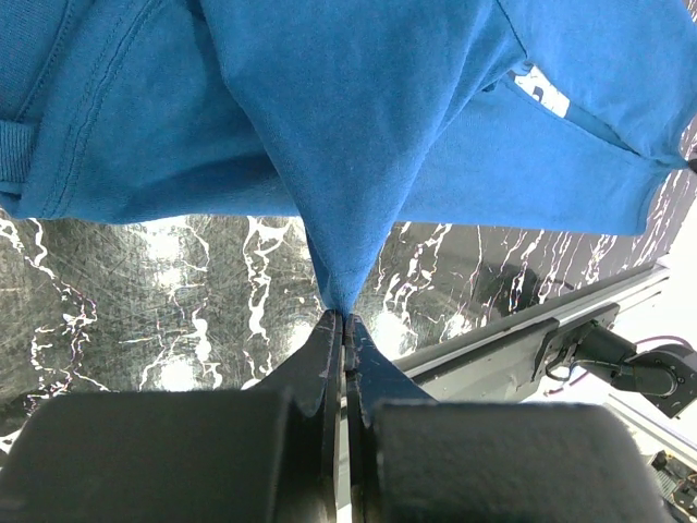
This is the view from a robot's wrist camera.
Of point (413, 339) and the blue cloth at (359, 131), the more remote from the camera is point (413, 339).
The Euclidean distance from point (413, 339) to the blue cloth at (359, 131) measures 21.8 cm.
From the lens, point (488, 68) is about 23.2 cm away.
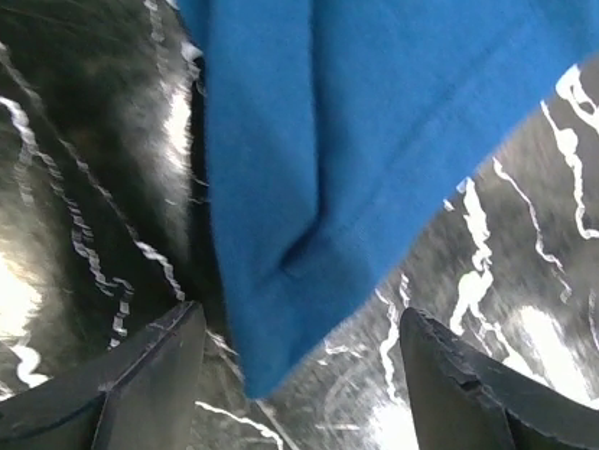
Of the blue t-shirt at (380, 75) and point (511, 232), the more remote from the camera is point (511, 232).
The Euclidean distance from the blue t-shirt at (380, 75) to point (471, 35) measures 3.1 cm.
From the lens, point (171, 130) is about 14.5 cm away.
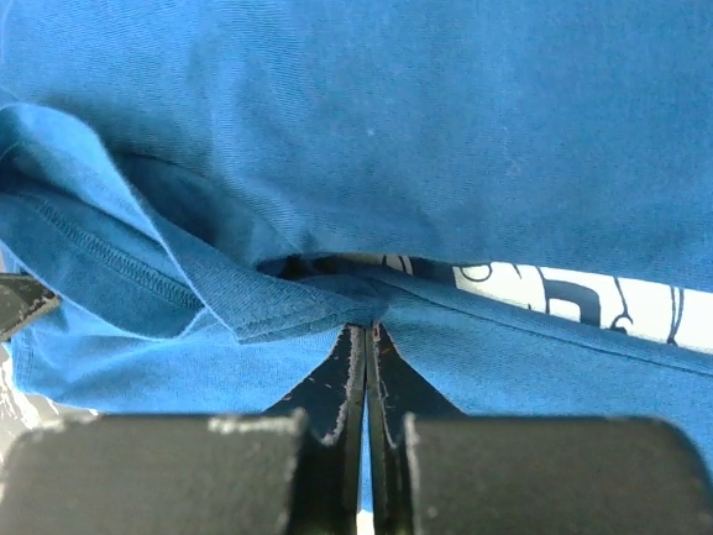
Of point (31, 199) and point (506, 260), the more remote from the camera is point (31, 199).
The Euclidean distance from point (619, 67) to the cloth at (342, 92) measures 6.8 cm.
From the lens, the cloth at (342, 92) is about 13.2 cm away.
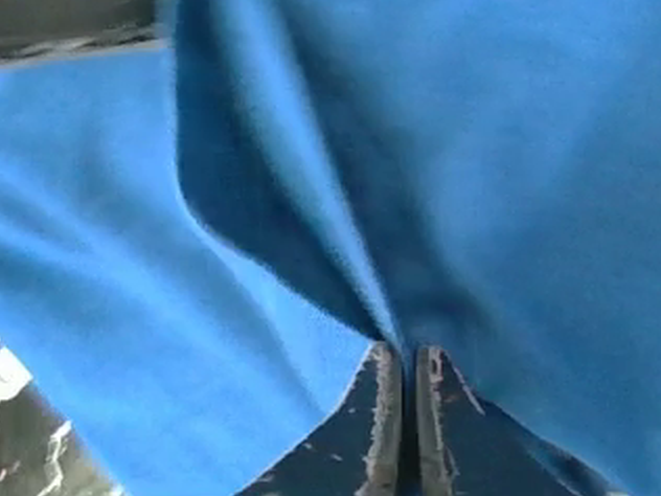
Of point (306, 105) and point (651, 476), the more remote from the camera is point (306, 105).
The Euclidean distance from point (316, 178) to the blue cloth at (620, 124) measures 6.6 cm.
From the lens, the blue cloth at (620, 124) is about 14.2 cm away.
